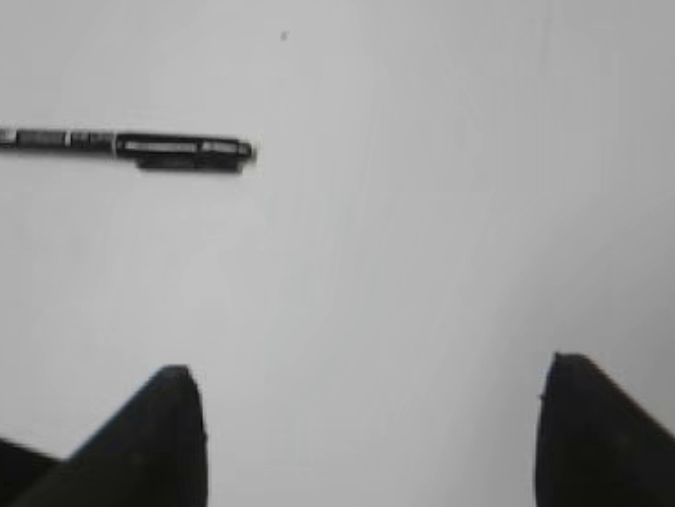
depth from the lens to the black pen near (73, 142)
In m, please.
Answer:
I'd estimate 0.333 m.
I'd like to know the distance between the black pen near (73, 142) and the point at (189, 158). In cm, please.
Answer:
4.3 cm
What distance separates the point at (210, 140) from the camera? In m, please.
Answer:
Maybe 0.328 m.
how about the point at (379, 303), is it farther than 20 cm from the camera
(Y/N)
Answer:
Y
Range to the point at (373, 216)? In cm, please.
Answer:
Its depth is about 32.9 cm.
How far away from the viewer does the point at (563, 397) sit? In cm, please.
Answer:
Somewhere near 10.6 cm.
